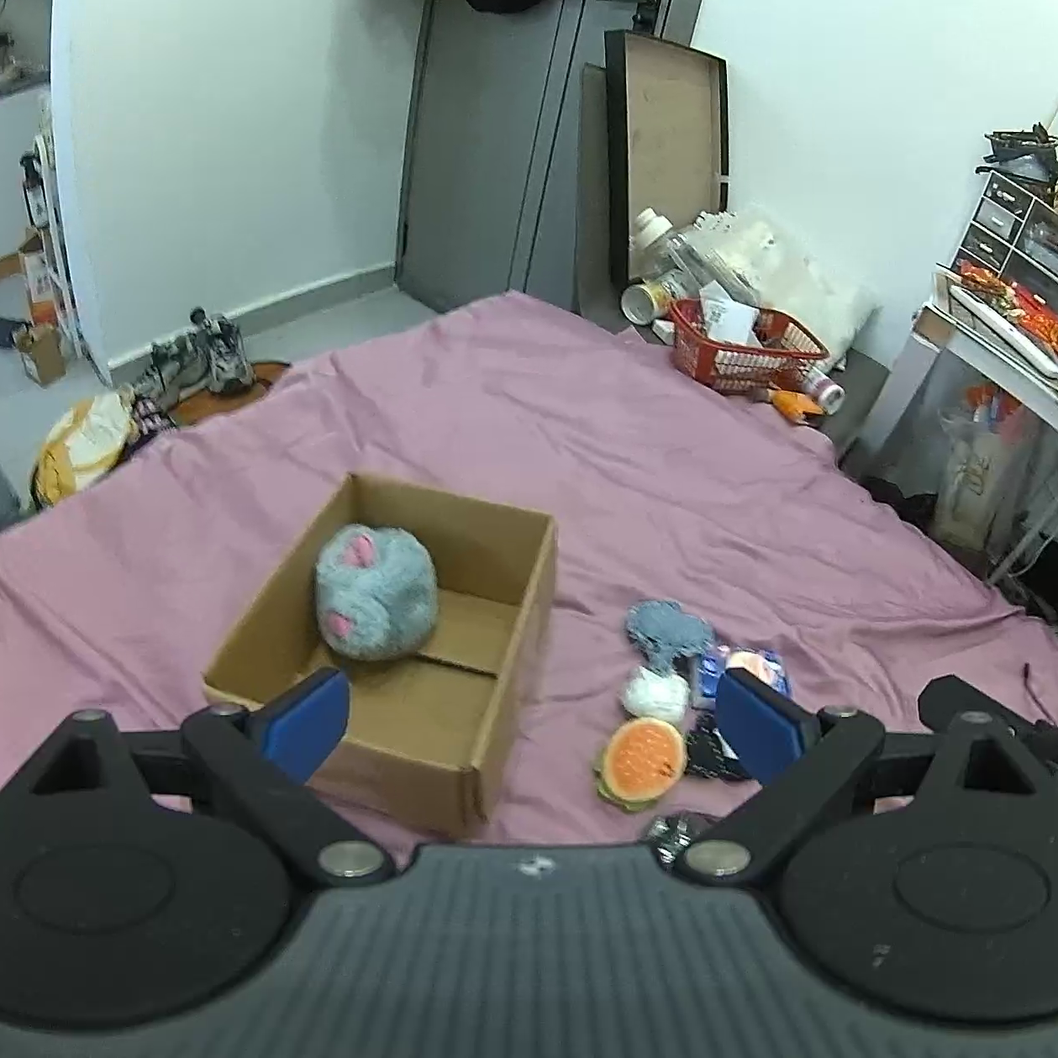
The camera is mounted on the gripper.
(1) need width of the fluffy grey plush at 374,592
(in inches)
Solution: 3.2 in
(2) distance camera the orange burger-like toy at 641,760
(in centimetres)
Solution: 35.6 cm
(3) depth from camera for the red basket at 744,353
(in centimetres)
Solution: 71.7 cm
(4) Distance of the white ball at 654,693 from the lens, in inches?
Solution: 15.2 in
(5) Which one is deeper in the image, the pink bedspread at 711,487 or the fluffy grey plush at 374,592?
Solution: the pink bedspread
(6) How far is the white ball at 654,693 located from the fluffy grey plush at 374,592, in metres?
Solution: 0.187 m
